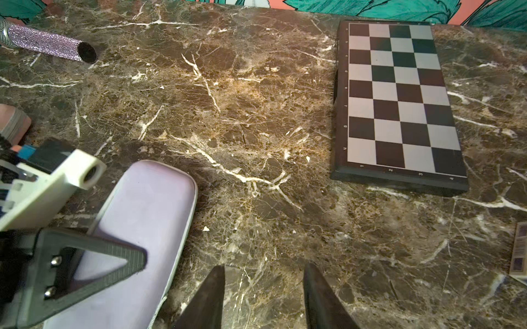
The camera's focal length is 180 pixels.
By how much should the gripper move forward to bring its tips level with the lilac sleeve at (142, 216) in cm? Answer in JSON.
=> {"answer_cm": 8.5}
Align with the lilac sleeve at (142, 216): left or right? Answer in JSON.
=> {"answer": "left"}
